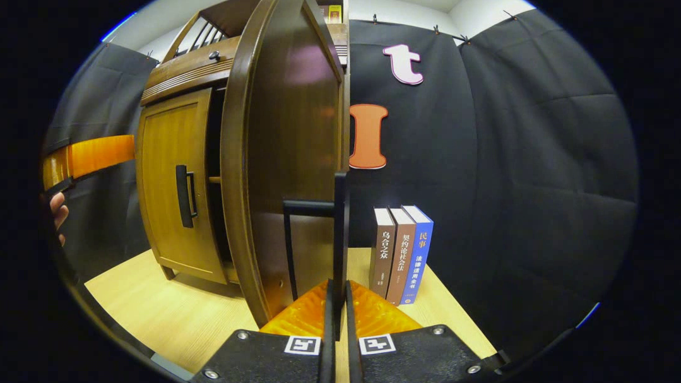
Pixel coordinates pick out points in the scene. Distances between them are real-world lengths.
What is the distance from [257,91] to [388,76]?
36.54 inches

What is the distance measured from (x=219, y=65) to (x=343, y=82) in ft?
0.939

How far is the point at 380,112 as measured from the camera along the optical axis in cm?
82.2

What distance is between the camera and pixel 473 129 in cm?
81.0

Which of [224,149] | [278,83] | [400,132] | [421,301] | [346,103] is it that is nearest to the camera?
[224,149]

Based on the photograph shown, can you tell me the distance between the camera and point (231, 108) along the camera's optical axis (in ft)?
0.272

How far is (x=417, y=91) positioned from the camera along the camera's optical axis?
2.607 ft

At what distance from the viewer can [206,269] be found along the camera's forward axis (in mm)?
412

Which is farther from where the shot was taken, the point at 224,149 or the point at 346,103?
the point at 346,103

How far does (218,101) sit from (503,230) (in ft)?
4.348

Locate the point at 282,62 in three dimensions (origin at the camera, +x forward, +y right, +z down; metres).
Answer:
(0.109, -0.039, -0.102)

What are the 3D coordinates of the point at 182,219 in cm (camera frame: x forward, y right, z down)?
(33.5, -34.0, 7.0)

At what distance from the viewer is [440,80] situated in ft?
2.551

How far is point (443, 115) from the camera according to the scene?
0.809 metres

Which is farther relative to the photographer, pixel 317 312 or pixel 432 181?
pixel 432 181

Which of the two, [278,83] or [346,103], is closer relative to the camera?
[278,83]

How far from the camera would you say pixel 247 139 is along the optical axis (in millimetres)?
89

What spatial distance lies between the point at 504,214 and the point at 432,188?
47.6 cm

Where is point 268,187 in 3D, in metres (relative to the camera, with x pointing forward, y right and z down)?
(0.114, -0.042, -0.003)

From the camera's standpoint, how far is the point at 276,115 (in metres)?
0.116

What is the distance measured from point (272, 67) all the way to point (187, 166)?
39.4cm

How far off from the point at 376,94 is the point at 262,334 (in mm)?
954

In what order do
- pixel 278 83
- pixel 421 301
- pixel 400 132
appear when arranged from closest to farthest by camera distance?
1. pixel 278 83
2. pixel 421 301
3. pixel 400 132
